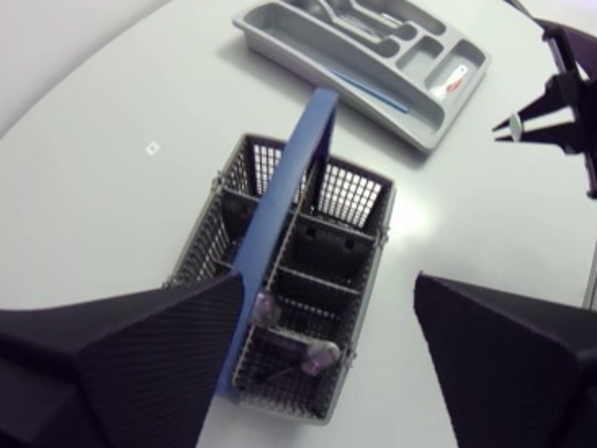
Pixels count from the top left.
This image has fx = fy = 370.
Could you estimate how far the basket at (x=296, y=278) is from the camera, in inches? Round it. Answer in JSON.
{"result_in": 12}
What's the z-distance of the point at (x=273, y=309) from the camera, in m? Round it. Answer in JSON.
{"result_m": 0.28}
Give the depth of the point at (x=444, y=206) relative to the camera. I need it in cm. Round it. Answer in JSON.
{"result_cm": 45}
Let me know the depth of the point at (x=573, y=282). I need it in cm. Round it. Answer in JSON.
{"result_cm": 41}
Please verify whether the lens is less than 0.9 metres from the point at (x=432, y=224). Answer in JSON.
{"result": true}
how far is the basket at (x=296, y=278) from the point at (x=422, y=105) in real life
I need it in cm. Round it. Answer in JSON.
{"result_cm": 34}
